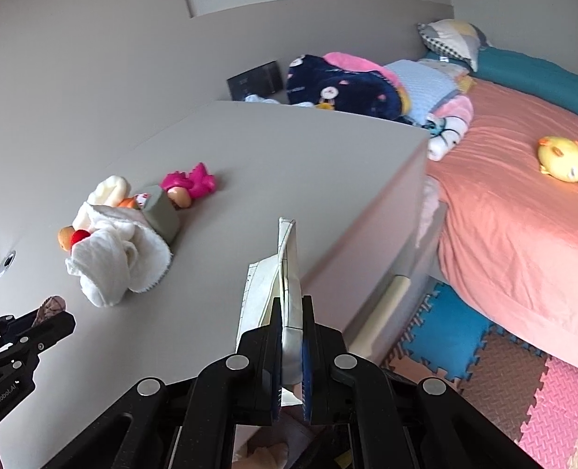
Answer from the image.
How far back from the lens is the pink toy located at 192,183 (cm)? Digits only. 29.3
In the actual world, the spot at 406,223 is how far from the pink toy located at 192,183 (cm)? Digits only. 29.2
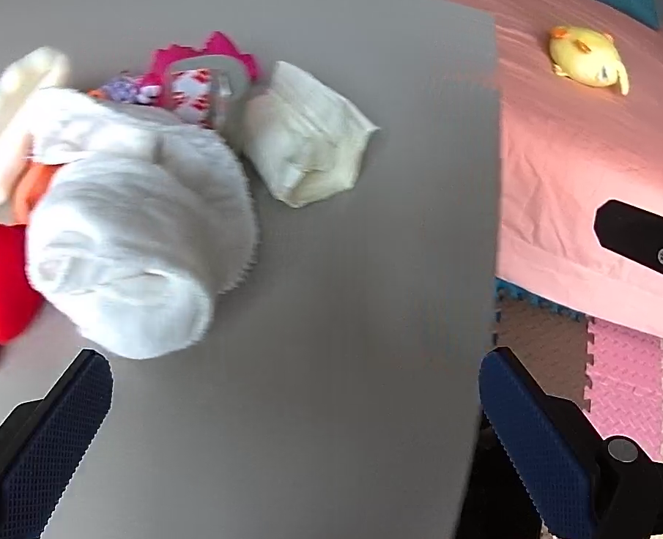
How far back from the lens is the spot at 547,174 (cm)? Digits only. 80.5
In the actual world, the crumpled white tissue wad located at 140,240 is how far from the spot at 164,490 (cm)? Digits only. 8.3
